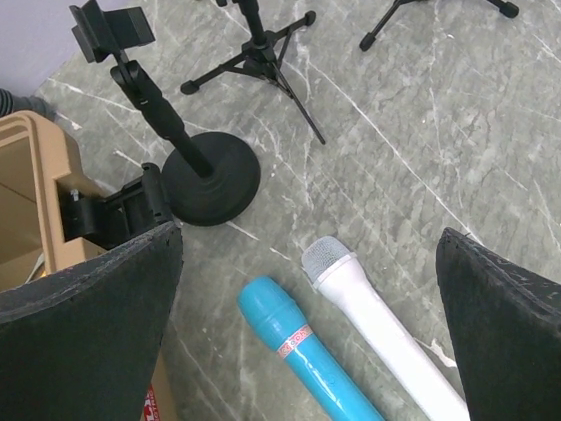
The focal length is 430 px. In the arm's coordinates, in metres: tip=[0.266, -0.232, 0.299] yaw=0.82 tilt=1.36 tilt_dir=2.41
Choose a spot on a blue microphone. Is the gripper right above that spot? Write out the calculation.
Blue microphone: at (273, 315)
Where the gripper would land: (349, 339)
Gap right in the picture ≈ -0.065 m
Gap up in the picture ≈ 0.015 m
Picture right, in the arm's axes = (cos(yaw), sin(yaw)) = (cos(0.82), sin(0.82)) = (0.682, 0.731)
Picture up, in the arm's axes = (-sin(yaw), cos(yaw)) = (-0.731, 0.682)
Move = gap right × picture right + gap up × picture up = -0.065 × (0.682, 0.731) + 0.015 × (-0.731, 0.682) = (-0.055, -0.037) m
Target = tip + move = (0.266, -0.232) + (-0.055, -0.037) = (0.211, -0.269) m
Length of the move = √((-0.055)² + (-0.037)²) = 0.066 m
Lined up (within 0.02 m)? 0.066 ≥ 0.02, so no
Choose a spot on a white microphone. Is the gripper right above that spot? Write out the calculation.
White microphone: at (329, 261)
Where the gripper would land: (349, 339)
Gap right in the picture ≈ -0.016 m
Gap up in the picture ≈ 0.061 m
Picture right, in the arm's axes = (cos(yaw), sin(yaw)) = (cos(0.82), sin(0.82)) = (0.682, 0.731)
Picture up, in the arm's axes = (-sin(yaw), cos(yaw)) = (-0.731, 0.682)
Move = gap right × picture right + gap up × picture up = -0.016 × (0.682, 0.731) + 0.061 × (-0.731, 0.682) = (-0.056, 0.030) m
Target = tip + move = (0.266, -0.232) + (-0.056, 0.030) = (0.210, -0.202) m
Length of the move = √((-0.056)² + 0.030²) = 0.064 m
Lined up (within 0.02 m)? 0.064 ≥ 0.02, so no
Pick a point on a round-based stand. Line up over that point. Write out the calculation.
Round-based stand: at (208, 200)
Where the gripper would land: (349, 339)
Gap right in the picture ≈ -0.147 m
Gap up in the picture ≈ 0.137 m
Picture right, in the arm's axes = (cos(yaw), sin(yaw)) = (cos(0.82), sin(0.82)) = (0.682, 0.731)
Picture up, in the arm's axes = (-sin(yaw), cos(yaw)) = (-0.731, 0.682)
Move = gap right × picture right + gap up × picture up = -0.147 × (0.682, 0.731) + 0.137 × (-0.731, 0.682) = (-0.200, -0.014) m
Target = tip + move = (0.266, -0.232) + (-0.200, -0.014) = (0.066, -0.246) m
Length of the move = √((-0.200)² + (-0.014)²) = 0.200 m
Lined up before moving (within 0.02 m)? 0.200 ≥ 0.02, so no
